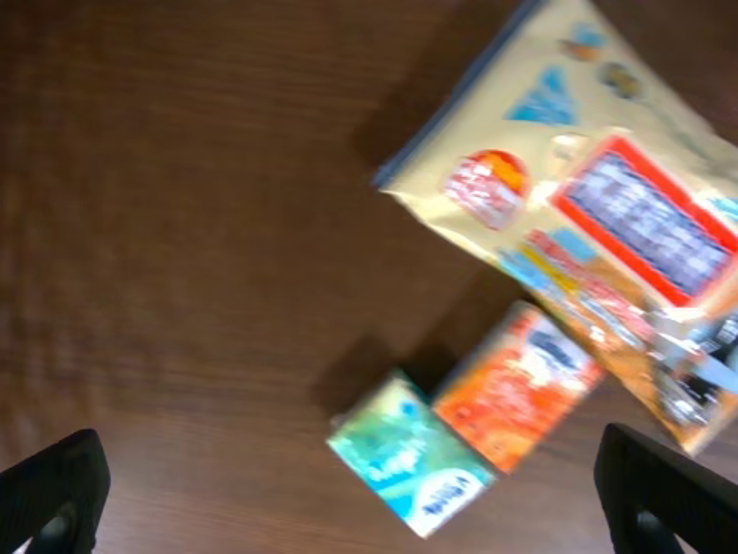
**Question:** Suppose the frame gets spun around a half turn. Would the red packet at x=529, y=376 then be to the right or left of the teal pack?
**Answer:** left

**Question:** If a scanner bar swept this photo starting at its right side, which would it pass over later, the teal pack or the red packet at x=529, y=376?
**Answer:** the teal pack

